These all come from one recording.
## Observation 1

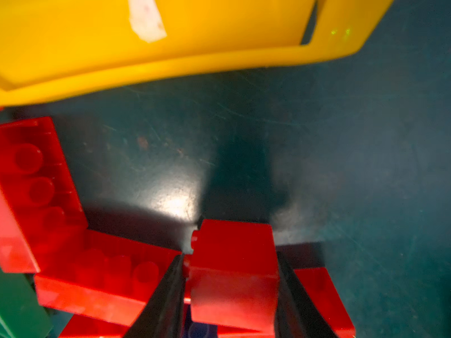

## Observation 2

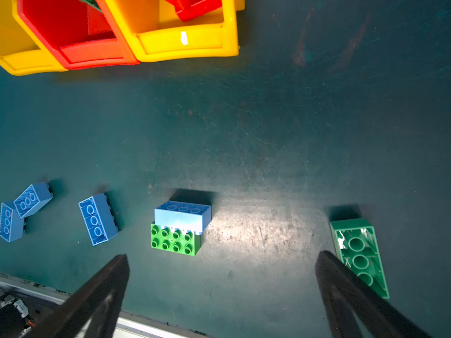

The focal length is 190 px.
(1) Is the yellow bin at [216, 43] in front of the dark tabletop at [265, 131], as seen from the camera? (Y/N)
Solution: Y
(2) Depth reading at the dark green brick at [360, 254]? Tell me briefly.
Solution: Around 18.7cm.
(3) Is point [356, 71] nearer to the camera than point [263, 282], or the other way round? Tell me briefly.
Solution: Point [356, 71] is in front.
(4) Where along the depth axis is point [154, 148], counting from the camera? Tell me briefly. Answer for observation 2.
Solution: Somewhere near 25.4cm.
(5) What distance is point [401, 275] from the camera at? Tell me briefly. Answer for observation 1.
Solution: About 12.0cm.
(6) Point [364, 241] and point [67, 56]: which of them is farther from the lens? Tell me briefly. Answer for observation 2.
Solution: Point [67, 56] is more distant.
